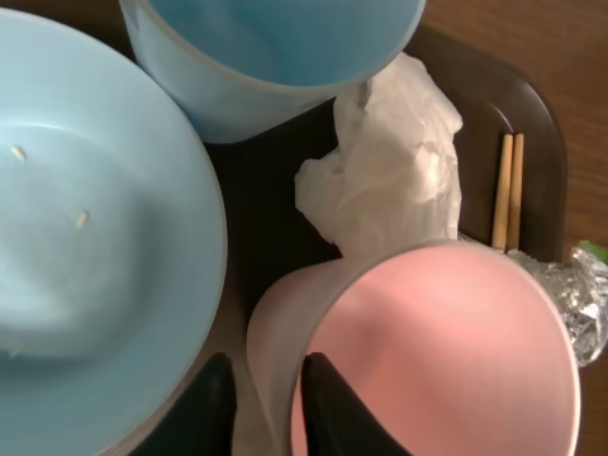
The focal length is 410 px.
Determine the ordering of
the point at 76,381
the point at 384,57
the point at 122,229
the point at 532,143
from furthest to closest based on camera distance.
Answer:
the point at 532,143 > the point at 122,229 > the point at 76,381 > the point at 384,57

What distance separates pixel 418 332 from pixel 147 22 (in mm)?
123

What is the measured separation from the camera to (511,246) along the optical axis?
8.37 inches

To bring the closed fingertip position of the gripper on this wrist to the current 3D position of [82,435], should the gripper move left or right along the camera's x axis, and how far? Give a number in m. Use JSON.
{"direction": "left", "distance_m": 0.049}

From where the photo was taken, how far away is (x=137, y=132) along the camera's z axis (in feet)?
0.429

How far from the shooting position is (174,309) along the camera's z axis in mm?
127

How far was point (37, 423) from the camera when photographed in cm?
10.9

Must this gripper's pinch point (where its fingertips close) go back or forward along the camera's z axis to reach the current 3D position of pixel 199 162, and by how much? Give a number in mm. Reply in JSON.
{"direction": "forward", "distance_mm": 20}

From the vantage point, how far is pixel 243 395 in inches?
6.29

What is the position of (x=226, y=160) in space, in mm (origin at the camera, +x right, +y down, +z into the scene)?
(-32, -27, 165)

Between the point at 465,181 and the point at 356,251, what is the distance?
0.253ft

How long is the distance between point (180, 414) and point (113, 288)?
0.304 ft

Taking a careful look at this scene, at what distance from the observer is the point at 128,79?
0.372 feet

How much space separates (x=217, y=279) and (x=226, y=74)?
0.180 feet

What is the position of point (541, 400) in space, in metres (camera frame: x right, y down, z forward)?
(0.060, 0.044, 0.109)

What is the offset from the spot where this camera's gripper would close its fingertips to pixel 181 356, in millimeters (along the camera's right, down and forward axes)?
(-25, 2, 17)

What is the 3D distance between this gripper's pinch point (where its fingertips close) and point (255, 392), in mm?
75

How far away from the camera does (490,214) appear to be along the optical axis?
21.3 cm

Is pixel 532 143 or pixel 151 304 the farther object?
pixel 532 143

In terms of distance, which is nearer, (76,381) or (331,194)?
(76,381)

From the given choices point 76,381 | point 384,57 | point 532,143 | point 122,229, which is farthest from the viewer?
point 532,143

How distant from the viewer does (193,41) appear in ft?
0.535

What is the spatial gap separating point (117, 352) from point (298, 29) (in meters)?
0.134

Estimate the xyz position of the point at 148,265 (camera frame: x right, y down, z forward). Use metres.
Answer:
(-0.056, 0.014, 0.144)

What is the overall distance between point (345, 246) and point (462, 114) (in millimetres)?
99

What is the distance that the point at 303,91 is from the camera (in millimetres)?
91

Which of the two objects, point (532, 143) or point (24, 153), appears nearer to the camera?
point (24, 153)
